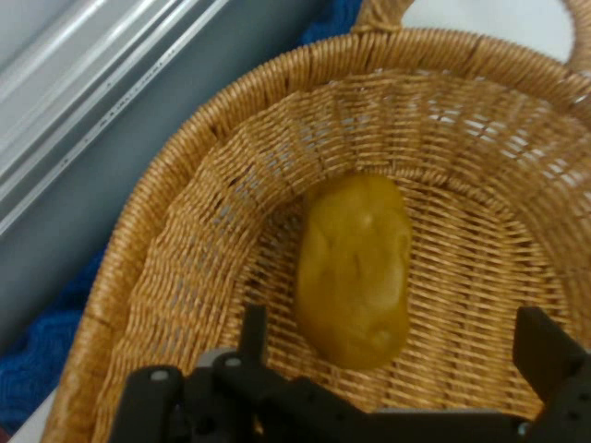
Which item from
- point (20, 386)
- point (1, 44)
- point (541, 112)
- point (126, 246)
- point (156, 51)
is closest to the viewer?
point (126, 246)

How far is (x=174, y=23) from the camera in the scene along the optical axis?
1.436ft

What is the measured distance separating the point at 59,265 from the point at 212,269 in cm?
33.0

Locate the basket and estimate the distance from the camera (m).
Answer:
(185, 231), 0.268 m

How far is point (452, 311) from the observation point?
288 millimetres

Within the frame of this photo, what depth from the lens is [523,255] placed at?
0.293 meters

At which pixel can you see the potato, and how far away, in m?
(355, 267), 0.244 m

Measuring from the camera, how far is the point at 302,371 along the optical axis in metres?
0.282

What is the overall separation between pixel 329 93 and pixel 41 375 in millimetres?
407

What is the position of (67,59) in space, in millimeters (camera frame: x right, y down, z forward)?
(-161, -114, 399)

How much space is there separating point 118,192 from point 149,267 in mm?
334

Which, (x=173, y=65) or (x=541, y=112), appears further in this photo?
(x=173, y=65)

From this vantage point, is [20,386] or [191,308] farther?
[20,386]

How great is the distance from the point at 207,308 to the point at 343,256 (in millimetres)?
79

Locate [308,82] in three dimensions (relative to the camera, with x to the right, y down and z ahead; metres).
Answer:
(0.006, -0.065, 0.264)

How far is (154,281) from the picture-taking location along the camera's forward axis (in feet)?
0.840

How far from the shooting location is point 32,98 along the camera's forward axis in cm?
39.5

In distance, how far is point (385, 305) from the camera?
240 mm

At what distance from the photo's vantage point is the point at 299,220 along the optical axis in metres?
0.299
